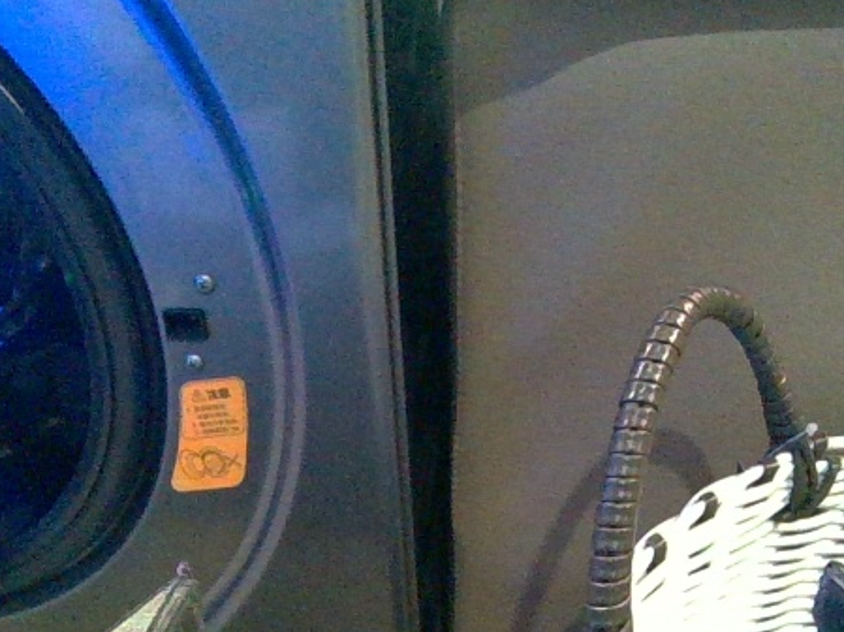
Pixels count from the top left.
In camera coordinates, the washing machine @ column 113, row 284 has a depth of 31.7 centimetres.
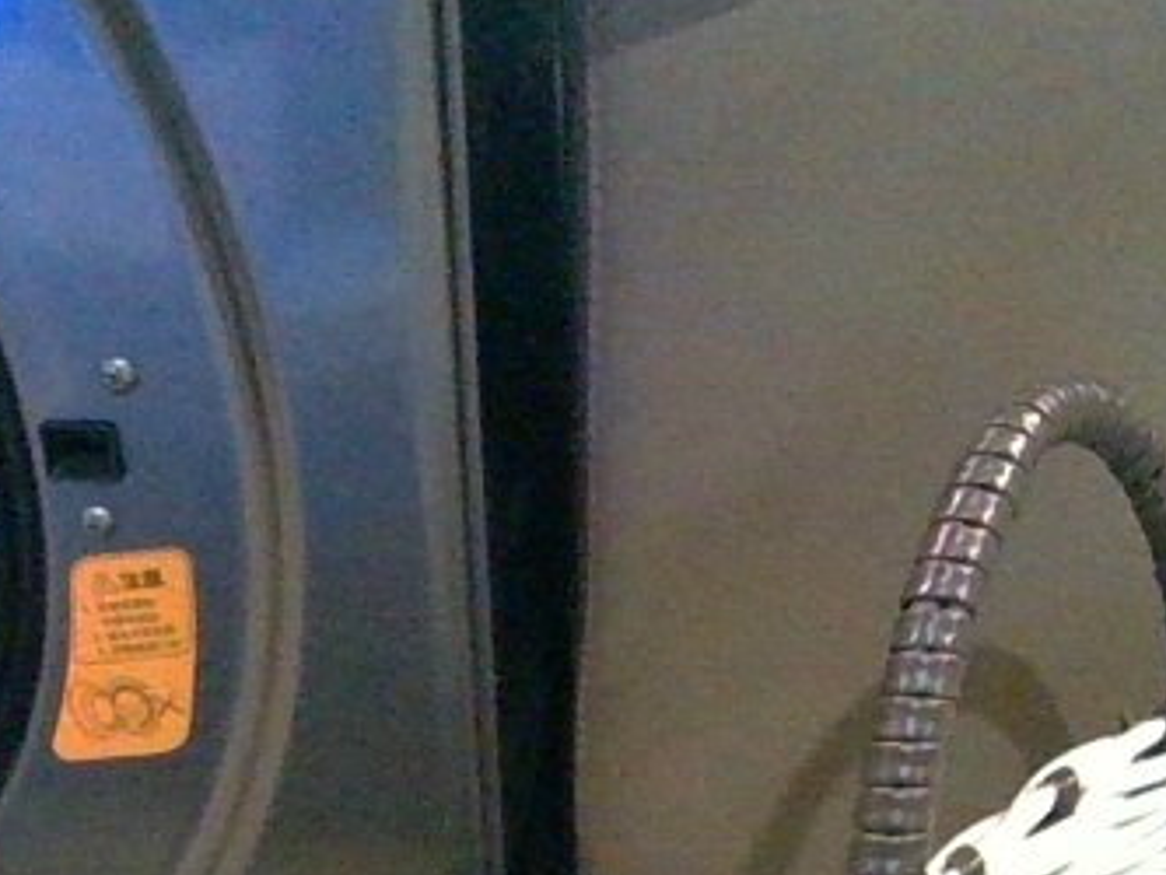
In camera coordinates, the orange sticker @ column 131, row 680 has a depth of 35.0 centimetres.
